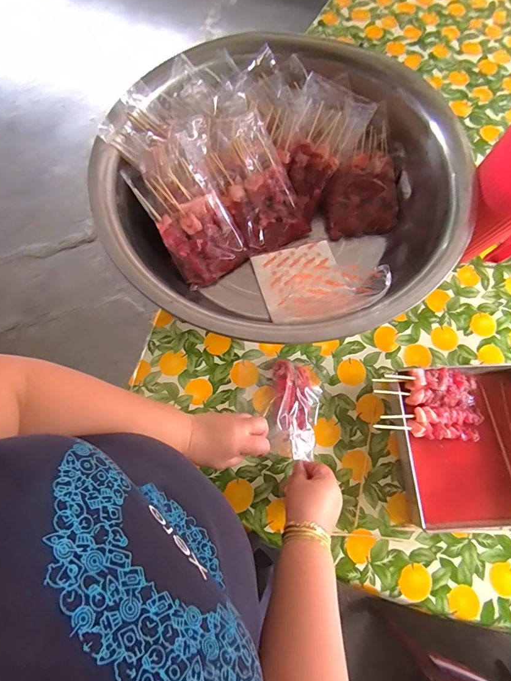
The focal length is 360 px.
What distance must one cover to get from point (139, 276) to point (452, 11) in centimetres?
107.3

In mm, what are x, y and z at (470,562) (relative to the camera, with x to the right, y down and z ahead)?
(318, 329, 538)

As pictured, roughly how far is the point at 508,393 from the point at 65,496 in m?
0.659

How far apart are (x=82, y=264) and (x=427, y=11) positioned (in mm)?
1338

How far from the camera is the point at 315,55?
0.679 meters

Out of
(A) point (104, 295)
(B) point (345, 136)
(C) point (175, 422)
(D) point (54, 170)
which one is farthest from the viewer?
(D) point (54, 170)

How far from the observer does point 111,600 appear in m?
0.184

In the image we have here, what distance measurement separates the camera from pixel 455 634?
1.154m

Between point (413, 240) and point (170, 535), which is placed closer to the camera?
point (170, 535)

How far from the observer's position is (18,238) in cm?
148.9

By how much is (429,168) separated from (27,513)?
0.724 metres

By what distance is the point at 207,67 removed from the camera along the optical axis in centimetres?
67.8

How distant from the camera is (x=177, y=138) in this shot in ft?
1.948

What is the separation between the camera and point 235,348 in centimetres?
63.6

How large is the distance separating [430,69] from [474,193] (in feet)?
1.657

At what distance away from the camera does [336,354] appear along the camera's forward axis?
0.636 metres

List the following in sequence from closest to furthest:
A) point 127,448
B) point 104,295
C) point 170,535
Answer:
1. point 170,535
2. point 127,448
3. point 104,295

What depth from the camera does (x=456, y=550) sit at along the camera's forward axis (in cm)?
54.3

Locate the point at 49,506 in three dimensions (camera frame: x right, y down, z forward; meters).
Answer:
(-0.112, 0.090, 0.196)

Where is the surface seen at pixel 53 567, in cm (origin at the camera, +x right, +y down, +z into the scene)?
(-9.9, 11.2, 17.7)

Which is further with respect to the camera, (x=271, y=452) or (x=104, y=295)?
(x=104, y=295)

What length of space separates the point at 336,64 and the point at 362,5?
42.9 centimetres
